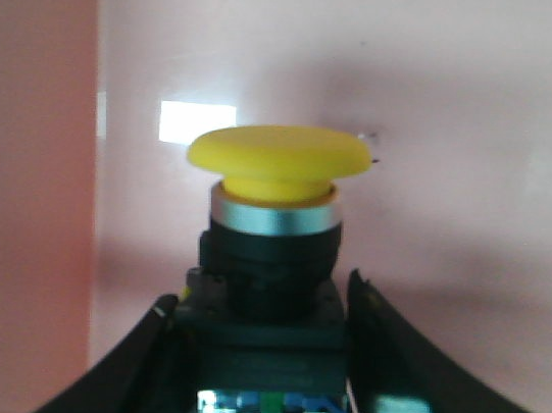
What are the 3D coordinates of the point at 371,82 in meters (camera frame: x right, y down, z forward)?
(0.037, -0.049, 0.196)

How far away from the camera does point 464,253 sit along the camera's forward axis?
21.0 cm

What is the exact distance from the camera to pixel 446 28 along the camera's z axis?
7.58 inches

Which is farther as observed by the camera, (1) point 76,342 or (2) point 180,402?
(1) point 76,342

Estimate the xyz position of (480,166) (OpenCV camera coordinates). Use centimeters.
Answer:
(8.1, -1.6, 20.3)

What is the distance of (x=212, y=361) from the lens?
0.314ft

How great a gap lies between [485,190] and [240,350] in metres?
0.146

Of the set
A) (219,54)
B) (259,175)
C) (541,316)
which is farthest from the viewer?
(541,316)

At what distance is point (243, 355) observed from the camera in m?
0.096

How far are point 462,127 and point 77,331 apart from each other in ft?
0.562

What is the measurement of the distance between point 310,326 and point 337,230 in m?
0.019

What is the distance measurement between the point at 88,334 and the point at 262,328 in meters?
0.142

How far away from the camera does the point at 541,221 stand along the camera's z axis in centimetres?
20.8

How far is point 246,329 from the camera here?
0.095m

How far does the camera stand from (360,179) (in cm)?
20.4

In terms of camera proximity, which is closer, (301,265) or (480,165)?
(301,265)

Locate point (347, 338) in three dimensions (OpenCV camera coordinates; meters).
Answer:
(0.014, 0.025, 0.098)

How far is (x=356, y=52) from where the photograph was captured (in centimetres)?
19.4

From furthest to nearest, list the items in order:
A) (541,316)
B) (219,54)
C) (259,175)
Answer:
(541,316), (219,54), (259,175)

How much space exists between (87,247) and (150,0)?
9.8 cm

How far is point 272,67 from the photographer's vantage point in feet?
0.639

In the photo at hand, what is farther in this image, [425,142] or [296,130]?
[425,142]

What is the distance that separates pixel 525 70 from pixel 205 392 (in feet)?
0.560
